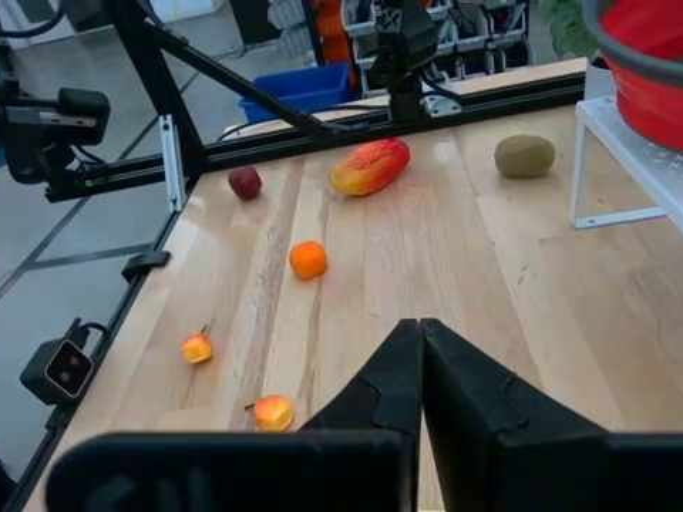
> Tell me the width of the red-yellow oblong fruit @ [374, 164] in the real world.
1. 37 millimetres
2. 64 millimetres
2
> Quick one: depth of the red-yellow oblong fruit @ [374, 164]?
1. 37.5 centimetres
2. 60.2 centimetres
2
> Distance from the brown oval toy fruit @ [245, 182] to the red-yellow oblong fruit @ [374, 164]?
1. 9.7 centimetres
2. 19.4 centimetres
2
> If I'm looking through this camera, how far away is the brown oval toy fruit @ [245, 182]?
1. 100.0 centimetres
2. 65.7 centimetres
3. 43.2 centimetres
2
